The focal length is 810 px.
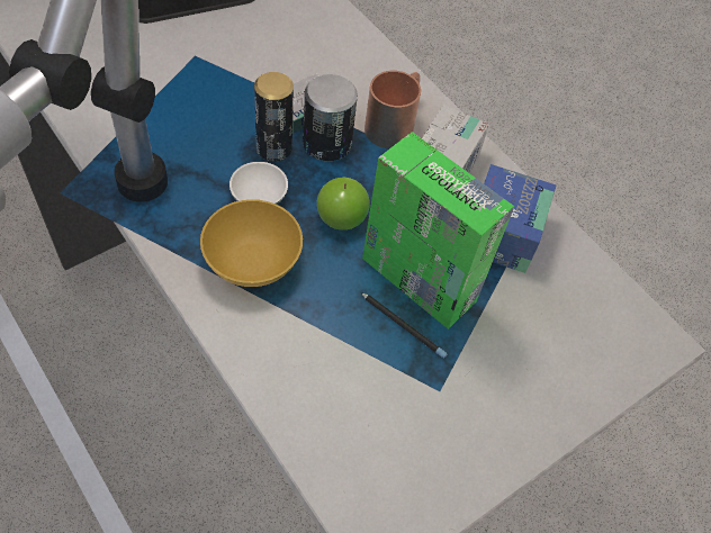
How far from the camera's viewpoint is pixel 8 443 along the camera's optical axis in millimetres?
1846

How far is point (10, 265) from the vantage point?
2.105 m

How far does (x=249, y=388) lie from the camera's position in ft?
3.260

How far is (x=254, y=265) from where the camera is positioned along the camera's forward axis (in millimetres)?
1087

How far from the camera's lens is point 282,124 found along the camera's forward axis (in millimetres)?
1129

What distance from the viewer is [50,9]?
31.47 inches

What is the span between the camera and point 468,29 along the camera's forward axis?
108.52 inches

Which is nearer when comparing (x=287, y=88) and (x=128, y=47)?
(x=128, y=47)

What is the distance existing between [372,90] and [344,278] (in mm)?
297

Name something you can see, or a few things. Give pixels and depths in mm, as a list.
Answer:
- mug (387, 117): 1172 mm
- bowl (259, 182): 1165 mm
- box (433, 228): 945 mm
- pen (405, 325): 1051 mm

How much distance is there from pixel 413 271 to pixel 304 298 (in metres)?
0.150

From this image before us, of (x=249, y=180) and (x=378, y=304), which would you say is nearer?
(x=378, y=304)

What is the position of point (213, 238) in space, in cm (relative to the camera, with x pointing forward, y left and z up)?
(107.8, 19.0, 3.7)

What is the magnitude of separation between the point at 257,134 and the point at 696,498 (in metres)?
1.406

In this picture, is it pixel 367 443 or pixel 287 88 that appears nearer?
pixel 367 443

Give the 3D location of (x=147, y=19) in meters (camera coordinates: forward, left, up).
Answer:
(1.329, 0.341, 0.406)

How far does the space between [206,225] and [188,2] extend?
0.495 m

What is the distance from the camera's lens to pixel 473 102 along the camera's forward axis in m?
2.568
